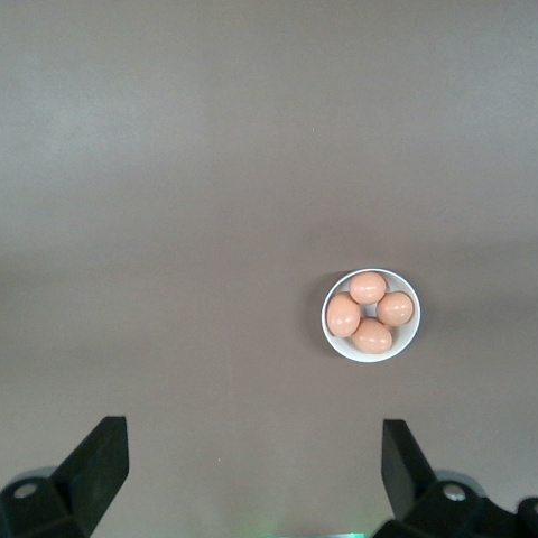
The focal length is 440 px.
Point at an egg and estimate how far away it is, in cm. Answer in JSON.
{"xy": [343, 311], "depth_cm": 51.7}
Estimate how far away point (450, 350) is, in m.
0.577
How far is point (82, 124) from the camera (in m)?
0.511
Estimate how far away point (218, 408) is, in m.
0.599
